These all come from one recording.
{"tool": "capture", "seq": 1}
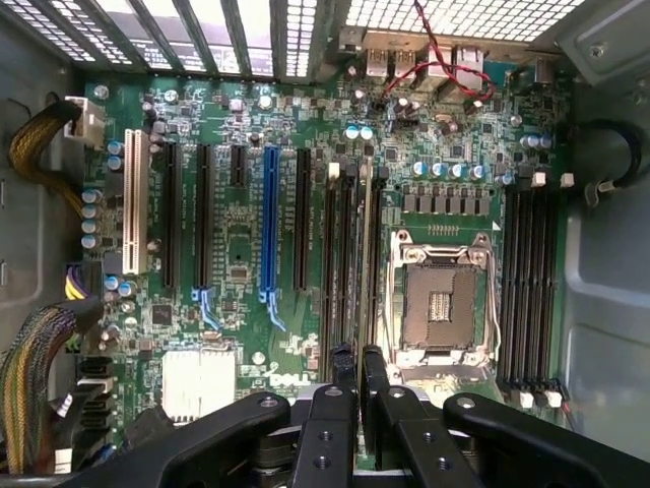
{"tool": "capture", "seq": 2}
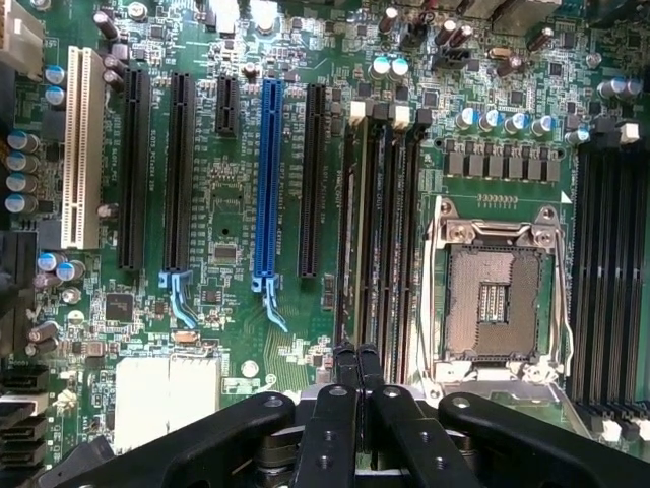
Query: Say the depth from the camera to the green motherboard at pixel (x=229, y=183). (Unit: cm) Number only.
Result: 19.0
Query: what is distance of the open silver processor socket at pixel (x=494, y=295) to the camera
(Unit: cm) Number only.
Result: 20.4
